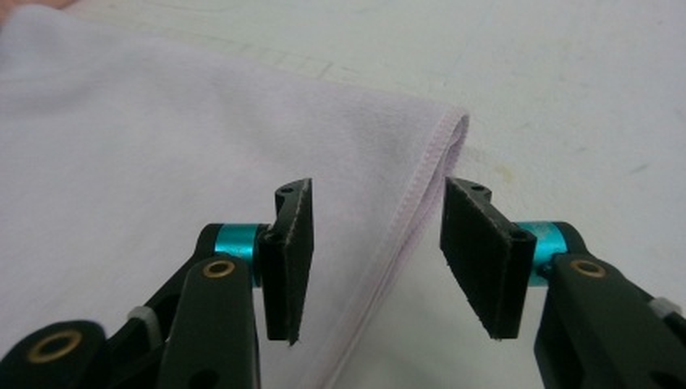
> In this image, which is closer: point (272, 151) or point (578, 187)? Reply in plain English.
Weighing point (272, 151) against point (578, 187) for camera distance, the nearer is point (578, 187).
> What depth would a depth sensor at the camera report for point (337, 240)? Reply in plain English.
The range from the camera to point (337, 240) is 153 millimeters.
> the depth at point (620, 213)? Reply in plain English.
From the lens, point (620, 213) is about 138 millimeters away.
